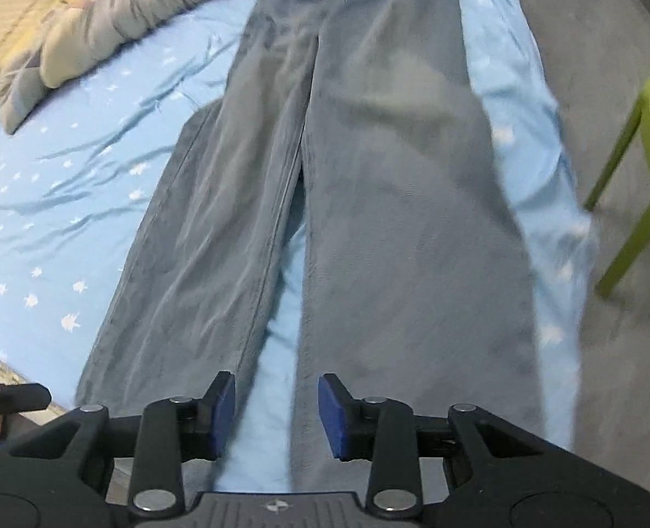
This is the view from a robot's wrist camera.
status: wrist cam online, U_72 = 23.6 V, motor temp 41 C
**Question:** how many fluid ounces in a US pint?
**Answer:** There are 16 US fluid ounces in a US pint.

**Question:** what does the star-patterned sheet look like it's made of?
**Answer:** It looks like woven fabric, probably cotton or something similar.

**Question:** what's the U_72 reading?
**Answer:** U_72 is 23.6 V.

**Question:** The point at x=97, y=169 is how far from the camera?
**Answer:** ~576 mm.

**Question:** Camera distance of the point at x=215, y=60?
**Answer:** ~610 mm.

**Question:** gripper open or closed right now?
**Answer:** It's open.

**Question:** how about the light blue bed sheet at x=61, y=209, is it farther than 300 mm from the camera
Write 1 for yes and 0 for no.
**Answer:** 1

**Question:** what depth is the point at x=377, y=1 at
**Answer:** ~485 mm.

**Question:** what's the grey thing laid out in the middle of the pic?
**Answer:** It's a pair of grey pants.

